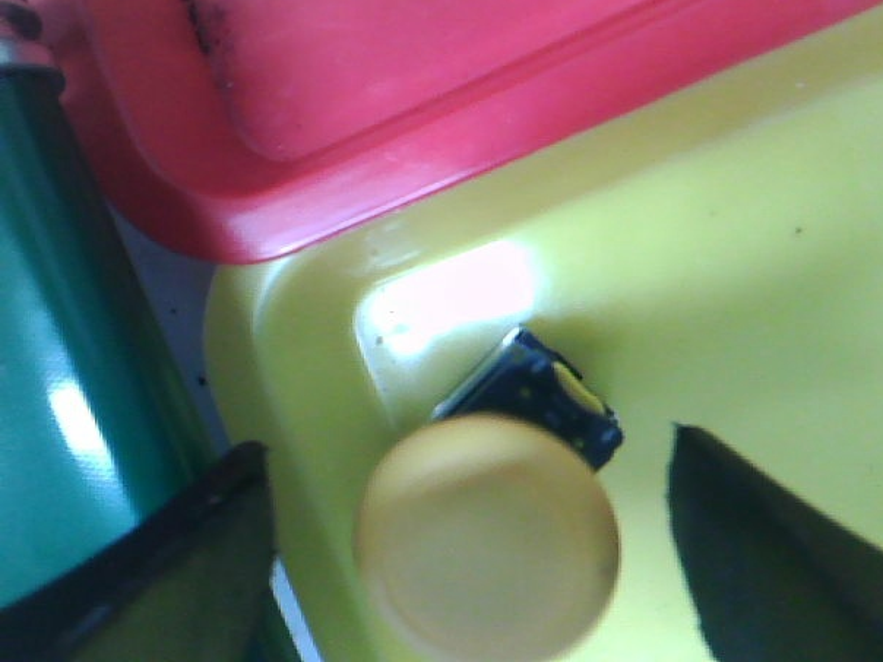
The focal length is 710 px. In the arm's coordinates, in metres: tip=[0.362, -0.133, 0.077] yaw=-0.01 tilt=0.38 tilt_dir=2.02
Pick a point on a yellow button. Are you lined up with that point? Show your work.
Yellow button: pixel (491, 531)
Where the gripper would land: (476, 489)
Gap right in the image ≈ 0.005 m
Gap up in the image ≈ -0.001 m
Image right, in the arm's axes = (cos(yaw), sin(yaw)) = (cos(-0.01), sin(-0.01)) = (1.000, -0.010)
Image up, in the arm's axes = (-sin(yaw), cos(yaw)) = (0.010, 1.000)
Move = gap right × image right + gap up × image up = 0.005 × (1.000, -0.010) + (-0.001) × (0.010, 1.000) = (0.005, -0.001) m
New position = tip + move = (0.362, -0.133) + (0.005, -0.001) = (0.367, -0.134) m
Distance to move = √(0.005² + (-0.001)²) = 0.005 m
Lined up (within 0.02 m)? 0.005 < 0.02, so yes
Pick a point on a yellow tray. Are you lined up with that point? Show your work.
Yellow tray: pixel (759, 253)
Where the gripper would land: (476, 489)
Gap right in the image ≈ 0.058 m
Gap up in the image ≈ 0.039 m
Image right, in the arm's axes = (cos(yaw), sin(yaw)) = (cos(-0.01), sin(-0.01)) = (1.000, -0.010)
Image up, in the arm's axes = (-sin(yaw), cos(yaw)) = (0.010, 1.000)
Move = gap right × image right + gap up × image up = 0.058 × (1.000, -0.010) + 0.039 × (0.010, 1.000) = (0.058, 0.038) m
New position = tip + move = (0.362, -0.133) + (0.058, 0.038) = (0.420, -0.095) m
Distance to move = √(0.058² + 0.038²) = 0.069 m
Lined up (within 0.02 m)? 0.069 ≥ 0.02, so no
